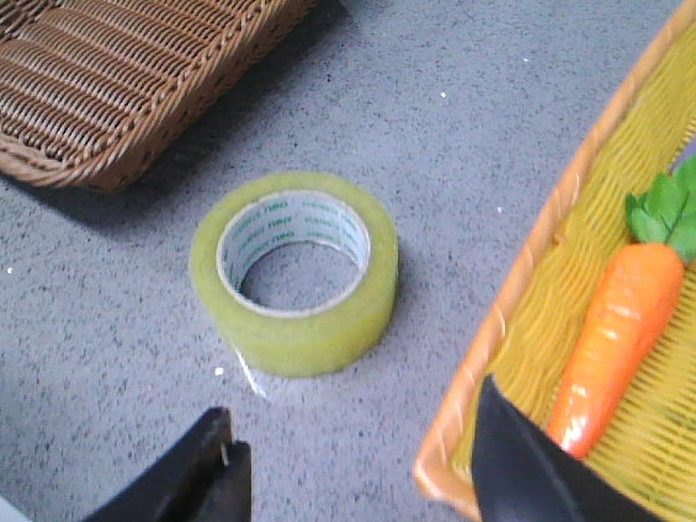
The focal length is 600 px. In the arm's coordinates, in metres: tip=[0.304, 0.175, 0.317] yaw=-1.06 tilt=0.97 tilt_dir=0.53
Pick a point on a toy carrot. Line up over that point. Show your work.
Toy carrot: at (615, 325)
Where the gripper would land: below the picture
Gap right in the picture: about 0.123 m
Gap up in the picture: about 0.112 m
Picture right, in the arm's axes = (cos(yaw), sin(yaw)) = (cos(-1.06), sin(-1.06)) = (0.489, -0.872)
Picture up, in the arm's axes = (-sin(yaw), cos(yaw)) = (0.872, 0.489)
Move = gap right * picture right + gap up * picture up = 0.123 * (0.489, -0.872) + 0.112 * (0.872, 0.489) = (0.158, -0.052) m
New position = tip + move = (0.304, 0.175) + (0.158, -0.052) = (0.462, 0.123) m
Length of the move = sqrt(0.158^2 + (-0.052)^2) = 0.166 m
Lined up already (within 0.02 m)? 0.166 >= 0.02, so no
